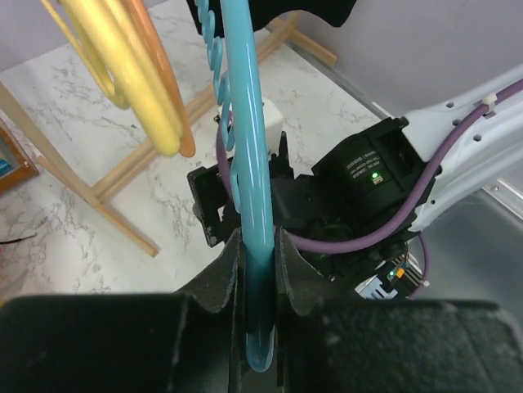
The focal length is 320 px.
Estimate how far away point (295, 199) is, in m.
0.24
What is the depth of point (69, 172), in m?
0.44
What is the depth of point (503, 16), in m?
0.47
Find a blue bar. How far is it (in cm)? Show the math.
Pixel: (251, 165)
Edge pixels: (239, 186), (269, 183)
Size in pixels = √((269 - 239)² + (186 - 183)²) = 30 px
Physical size ≈ 1.1 cm
Distance from the camera = focal length · physical size / size in pixels = 320 · 1.1 / 30 = 11.7 cm
